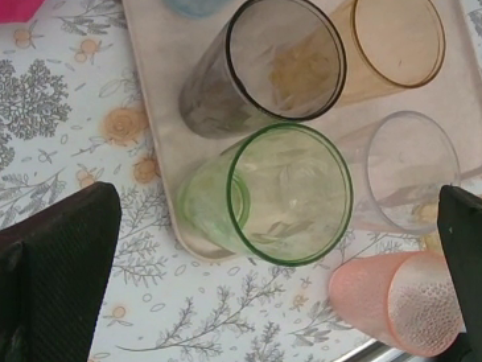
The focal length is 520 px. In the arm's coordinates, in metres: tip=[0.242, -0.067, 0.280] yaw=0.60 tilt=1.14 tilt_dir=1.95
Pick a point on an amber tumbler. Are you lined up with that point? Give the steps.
Amber tumbler: at (391, 29)
Spot straight below the gripper: (121, 225)
Error right in the picture ≈ 0.154 m
Error up in the picture ≈ 0.135 m
Picture right, in the arm's axes = (cos(yaw), sin(yaw)) = (cos(0.60), sin(0.60)) = (0.825, 0.565)
Picture up, in the arm's axes = (-sin(yaw), cos(yaw)) = (-0.565, 0.825)
Move = error right × picture right + error up × picture up = 0.154 × (0.825, 0.565) + 0.135 × (-0.565, 0.825) = (0.051, 0.198) m
Target = tip + move = (0.242, -0.067) + (0.051, 0.198) = (0.293, 0.131) m
Length of the move = √(0.051² + 0.198²) = 0.204 m
Lined up (within 0.02 m)? 0.204 ≥ 0.02, so no
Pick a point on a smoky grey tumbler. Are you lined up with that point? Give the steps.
Smoky grey tumbler: at (277, 64)
Spot straight below the gripper: (121, 225)
Error right in the picture ≈ 0.097 m
Error up in the picture ≈ 0.123 m
Picture right, in the arm's axes = (cos(yaw), sin(yaw)) = (cos(0.60), sin(0.60)) = (0.825, 0.565)
Picture up, in the arm's axes = (-sin(yaw), cos(yaw)) = (-0.565, 0.825)
Move = error right × picture right + error up × picture up = 0.097 × (0.825, 0.565) + 0.123 × (-0.565, 0.825) = (0.011, 0.156) m
Target = tip + move = (0.242, -0.067) + (0.011, 0.156) = (0.253, 0.089) m
Length of the move = √(0.011² + 0.156²) = 0.156 m
Lined up (within 0.02 m)? 0.156 ≥ 0.02, so no
